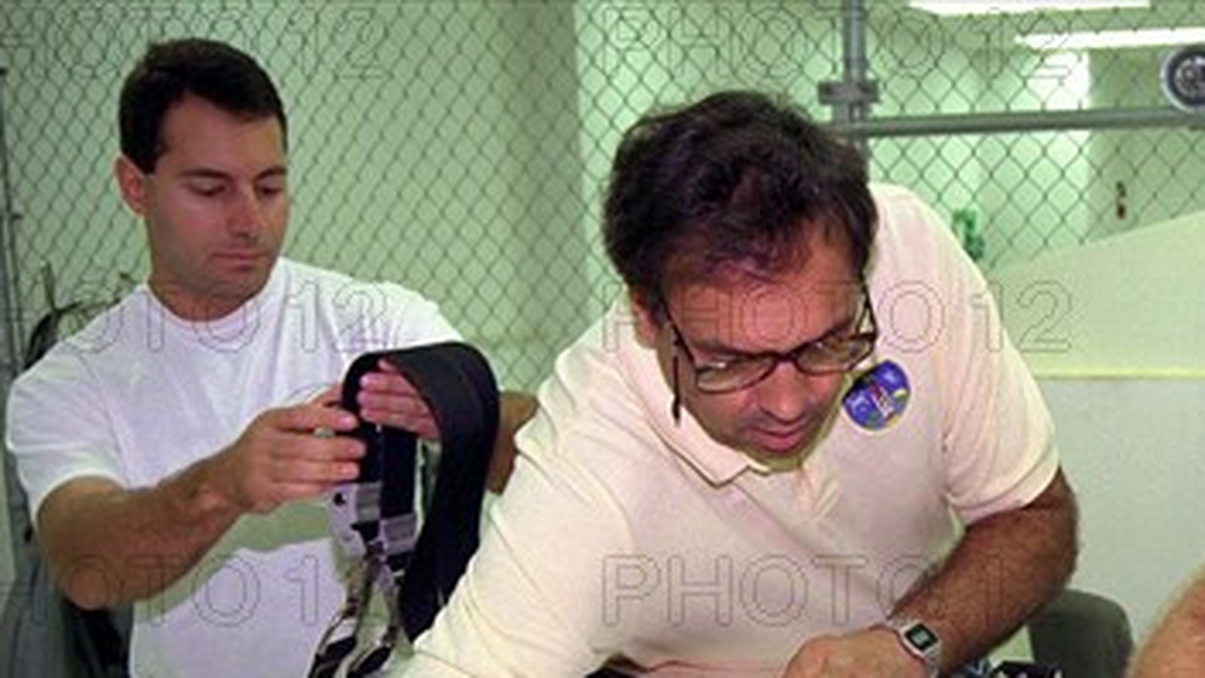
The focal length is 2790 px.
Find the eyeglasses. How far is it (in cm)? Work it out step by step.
Location: (765, 364)
Edge pixels: (676, 374), (878, 337)
Apparent size = sqrt((878 - 676)^2 + (374 - 337)^2) = 205 px
Physical size: about 15.1 cm
Depth = focal length * physical size / apparent size = 2790 * 15.1 / 205 = 205.5 cm
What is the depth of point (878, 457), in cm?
226.5
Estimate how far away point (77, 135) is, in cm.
452.9
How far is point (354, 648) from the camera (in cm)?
218.0
